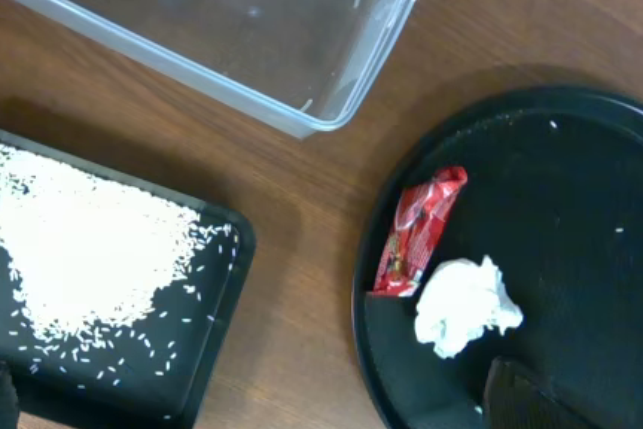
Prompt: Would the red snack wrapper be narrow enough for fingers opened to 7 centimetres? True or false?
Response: true

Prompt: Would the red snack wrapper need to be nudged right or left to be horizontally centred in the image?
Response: left

